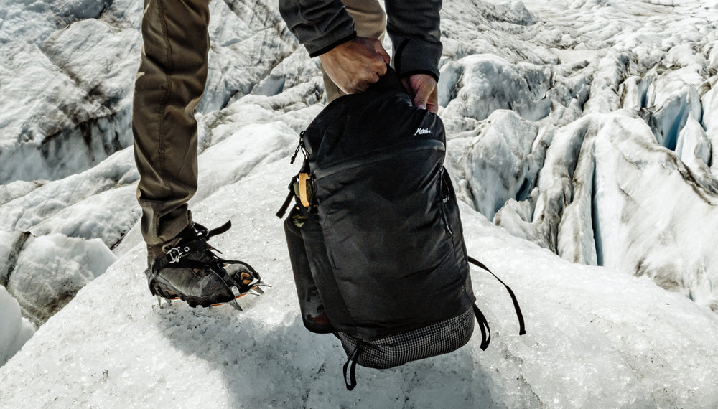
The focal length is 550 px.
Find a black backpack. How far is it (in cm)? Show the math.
Pixel: (380, 233)
Edge pixels: (357, 95), (404, 362)
Size in the image = sqrt((404 - 357)**2 + (362 - 95)**2) = 271 px
Actual size ~ 46.9 cm
Distance from the camera = focal length * actual size / size in the image = 550 * 46.9 / 271 = 95.2 cm
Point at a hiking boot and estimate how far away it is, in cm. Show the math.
Pixel: (198, 270)
Edge pixels: (148, 257), (263, 292)
Size in the image = sqrt((263 - 148)**2 + (292 - 257)**2) = 120 px
Actual size ~ 26.7 cm
Distance from the camera = focal length * actual size / size in the image = 550 * 26.7 / 120 = 122.4 cm
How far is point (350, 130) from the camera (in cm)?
92.7
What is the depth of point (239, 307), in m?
1.20
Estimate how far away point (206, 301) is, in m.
1.20
